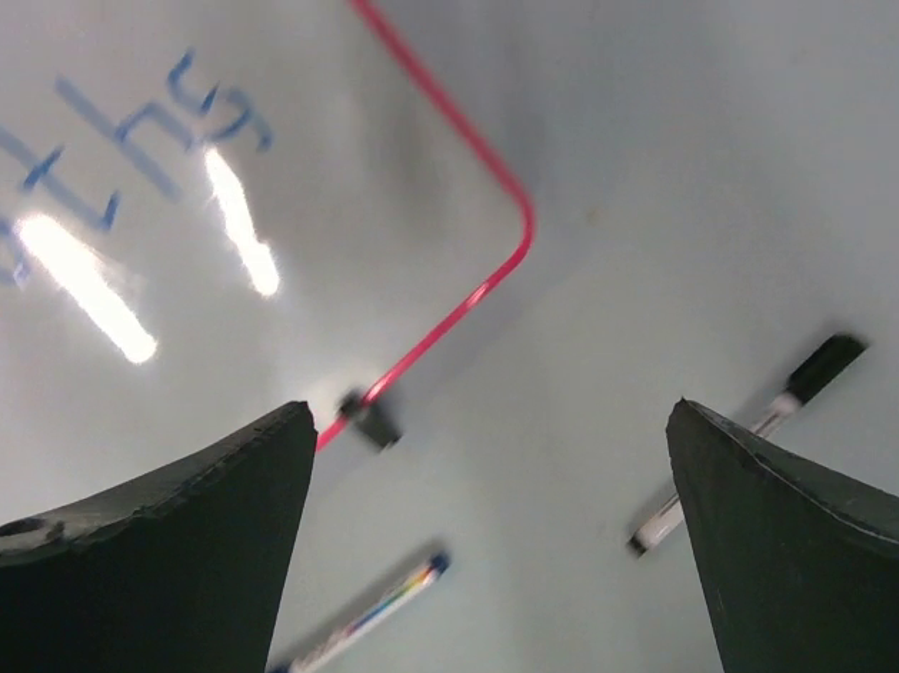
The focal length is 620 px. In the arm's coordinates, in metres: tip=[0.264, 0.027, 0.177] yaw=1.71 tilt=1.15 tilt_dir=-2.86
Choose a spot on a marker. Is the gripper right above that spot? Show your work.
Marker: pixel (831, 357)
Where the gripper would land: (591, 456)
Gap right in the image ≈ 0.111 m
Gap up in the image ≈ 0.042 m
Image right, in the arm's axes = (cos(yaw), sin(yaw)) = (cos(1.71), sin(1.71)) = (-0.139, 0.990)
Image up, in the arm's axes = (-sin(yaw), cos(yaw)) = (-0.990, -0.139)
Move = gap right × image right + gap up × image up = 0.111 × (-0.139, 0.990) + 0.042 × (-0.990, -0.139) = (-0.057, 0.104) m
New position = tip + move = (0.264, 0.027) + (-0.057, 0.104) = (0.207, 0.131) m
Distance to move = √((-0.057)² + 0.104²) = 0.119 m
Lined up (within 0.02 m)? 0.119 ≥ 0.02, so no
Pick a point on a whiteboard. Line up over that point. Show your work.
Whiteboard: pixel (200, 210)
Where the gripper would land: (591, 456)
Gap right in the image ≈ -0.146 m
Gap up in the image ≈ 0.098 m
Image right, in the arm's axes = (cos(yaw), sin(yaw)) = (cos(1.71), sin(1.71)) = (-0.139, 0.990)
Image up, in the arm's axes = (-sin(yaw), cos(yaw)) = (-0.990, -0.139)
Move = gap right × image right + gap up × image up = -0.146 × (-0.139, 0.990) + 0.098 × (-0.990, -0.139) = (-0.077, -0.158) m
New position = tip + move = (0.264, 0.027) + (-0.077, -0.158) = (0.187, -0.131) m
Distance to move = √((-0.077)² + (-0.158)²) = 0.176 m
Lined up before the move (within 0.02 m)? 0.176 ≥ 0.02, so no
